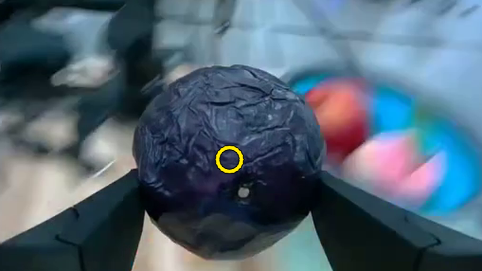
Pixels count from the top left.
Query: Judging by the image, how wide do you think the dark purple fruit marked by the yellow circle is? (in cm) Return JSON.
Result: {"value_cm": 5.7}
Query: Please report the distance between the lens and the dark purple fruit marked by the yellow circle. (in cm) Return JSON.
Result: {"value_cm": 8.3}
